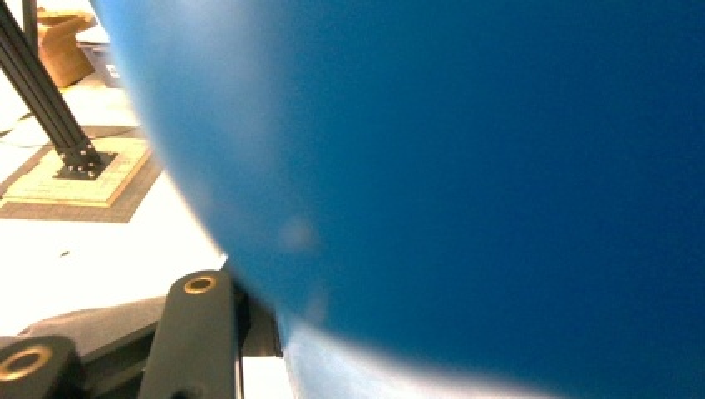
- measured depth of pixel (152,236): 1.2 metres
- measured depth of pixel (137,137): 1.6 metres
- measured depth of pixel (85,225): 1.3 metres
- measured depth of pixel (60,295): 1.1 metres
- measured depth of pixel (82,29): 2.0 metres
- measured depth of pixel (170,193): 1.4 metres
